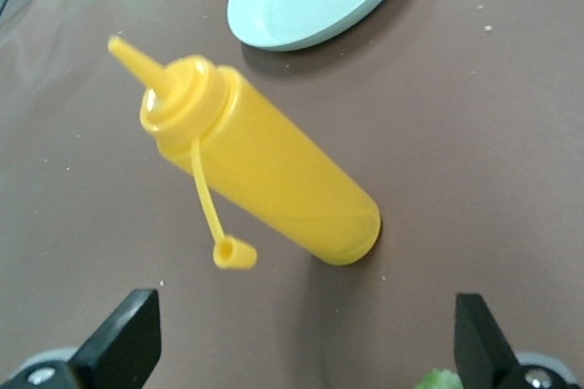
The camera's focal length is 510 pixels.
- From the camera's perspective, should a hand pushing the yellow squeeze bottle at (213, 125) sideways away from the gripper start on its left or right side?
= right
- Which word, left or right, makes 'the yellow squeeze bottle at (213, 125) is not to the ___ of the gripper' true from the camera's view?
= right
